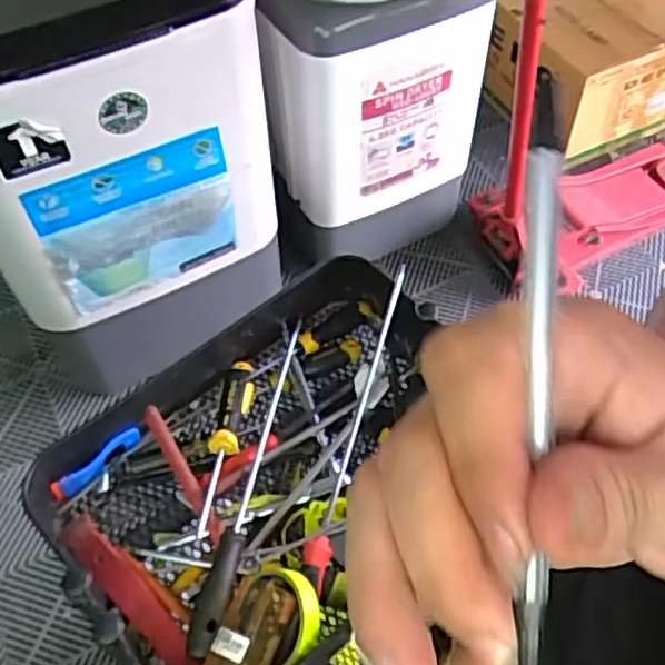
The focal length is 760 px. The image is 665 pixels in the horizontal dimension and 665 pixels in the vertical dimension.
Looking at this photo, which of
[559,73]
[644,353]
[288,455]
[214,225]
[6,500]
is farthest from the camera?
[559,73]

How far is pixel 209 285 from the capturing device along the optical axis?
4.815 feet

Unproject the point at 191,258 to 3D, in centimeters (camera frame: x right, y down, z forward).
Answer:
(-24.8, -13.3, 136.7)

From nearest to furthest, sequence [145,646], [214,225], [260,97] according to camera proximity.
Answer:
[145,646], [260,97], [214,225]

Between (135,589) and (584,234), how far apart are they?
128.8cm

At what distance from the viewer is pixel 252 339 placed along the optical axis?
83.9 centimetres

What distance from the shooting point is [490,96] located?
194.3 centimetres

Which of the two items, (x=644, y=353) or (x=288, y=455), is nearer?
(x=644, y=353)

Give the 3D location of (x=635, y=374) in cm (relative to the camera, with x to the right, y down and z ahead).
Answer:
(7.4, 1.0, 18.5)

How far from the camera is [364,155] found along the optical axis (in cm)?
147.2

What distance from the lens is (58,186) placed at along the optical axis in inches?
43.69

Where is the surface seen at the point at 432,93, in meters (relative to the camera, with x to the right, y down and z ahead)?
(0.190, -0.452, 1.422)

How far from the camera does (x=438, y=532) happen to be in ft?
0.546

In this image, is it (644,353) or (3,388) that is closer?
(644,353)

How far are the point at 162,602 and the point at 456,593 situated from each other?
1.922 feet

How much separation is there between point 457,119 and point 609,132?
54.2 cm

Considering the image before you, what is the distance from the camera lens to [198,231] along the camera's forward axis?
131.8 cm

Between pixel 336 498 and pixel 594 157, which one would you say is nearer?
pixel 336 498

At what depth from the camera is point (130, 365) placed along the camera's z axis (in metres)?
1.602

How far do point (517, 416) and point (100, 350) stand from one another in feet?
4.866

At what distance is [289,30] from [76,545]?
33.69 inches

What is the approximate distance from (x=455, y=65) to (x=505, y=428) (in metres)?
1.351

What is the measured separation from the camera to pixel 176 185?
1.199 metres
